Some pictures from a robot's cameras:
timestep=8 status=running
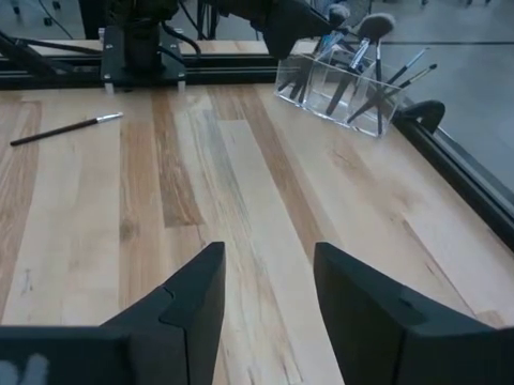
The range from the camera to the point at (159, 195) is 369 millimetres.
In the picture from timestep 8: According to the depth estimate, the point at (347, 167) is 450 millimetres from the camera.
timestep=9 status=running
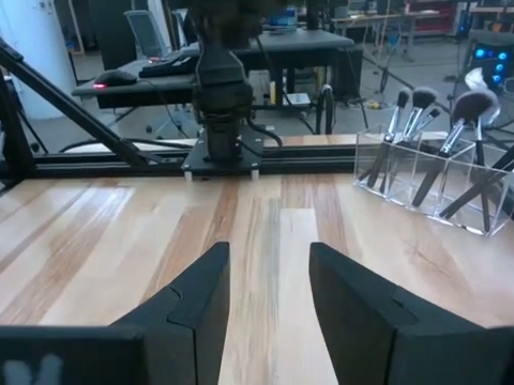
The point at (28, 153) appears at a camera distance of 571 millimetres.
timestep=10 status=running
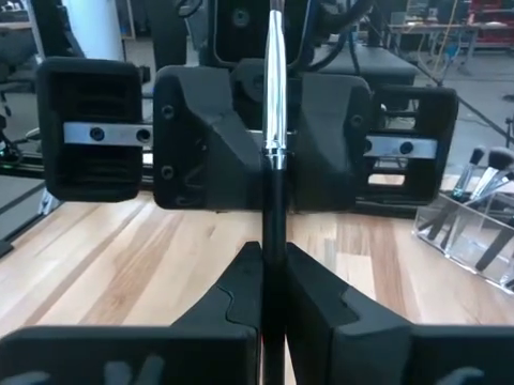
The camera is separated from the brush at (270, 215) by 95 millimetres.
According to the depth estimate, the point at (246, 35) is 177 millimetres from the camera.
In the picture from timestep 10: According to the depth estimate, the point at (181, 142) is 138 millimetres from the camera.
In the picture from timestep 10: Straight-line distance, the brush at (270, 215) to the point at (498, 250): 431 millimetres.
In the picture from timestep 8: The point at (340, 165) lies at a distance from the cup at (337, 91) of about 124 millimetres.
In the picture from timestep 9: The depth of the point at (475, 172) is 386 millimetres.
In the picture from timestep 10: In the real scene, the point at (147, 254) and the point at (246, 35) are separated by 351 millimetres, point to point.
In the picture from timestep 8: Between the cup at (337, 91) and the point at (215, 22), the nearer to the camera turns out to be the cup at (337, 91).
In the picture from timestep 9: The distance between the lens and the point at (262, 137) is 619 millimetres.
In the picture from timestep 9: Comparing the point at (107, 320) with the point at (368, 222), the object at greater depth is the point at (368, 222).
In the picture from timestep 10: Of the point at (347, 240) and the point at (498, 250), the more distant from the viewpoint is the point at (347, 240).
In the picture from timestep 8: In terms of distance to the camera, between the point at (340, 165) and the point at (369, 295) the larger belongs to the point at (340, 165).
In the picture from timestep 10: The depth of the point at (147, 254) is 453 millimetres.
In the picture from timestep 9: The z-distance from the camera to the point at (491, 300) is 313 millimetres.
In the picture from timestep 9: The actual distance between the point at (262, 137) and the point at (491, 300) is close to 410 millimetres.
